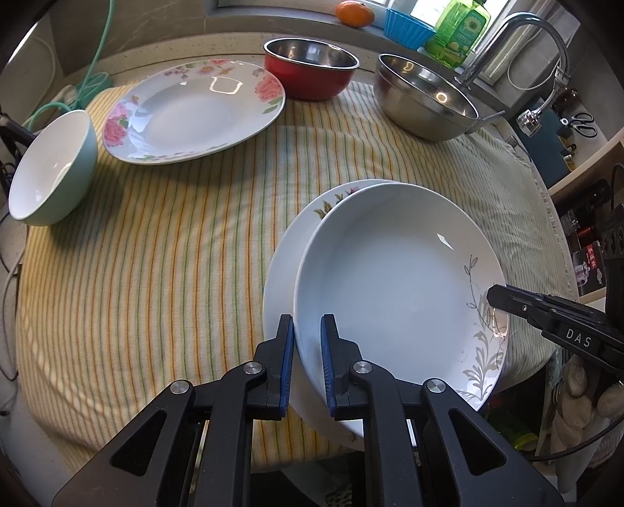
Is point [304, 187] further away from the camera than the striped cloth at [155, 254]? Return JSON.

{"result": true}

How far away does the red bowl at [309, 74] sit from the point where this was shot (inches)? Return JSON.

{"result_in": 7.2}

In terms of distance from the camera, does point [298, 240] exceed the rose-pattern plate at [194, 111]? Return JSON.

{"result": false}

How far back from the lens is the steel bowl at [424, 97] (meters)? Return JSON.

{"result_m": 0.179}

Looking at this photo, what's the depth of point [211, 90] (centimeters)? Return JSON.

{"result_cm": 20.0}

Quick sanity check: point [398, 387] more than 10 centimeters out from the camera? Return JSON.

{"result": false}

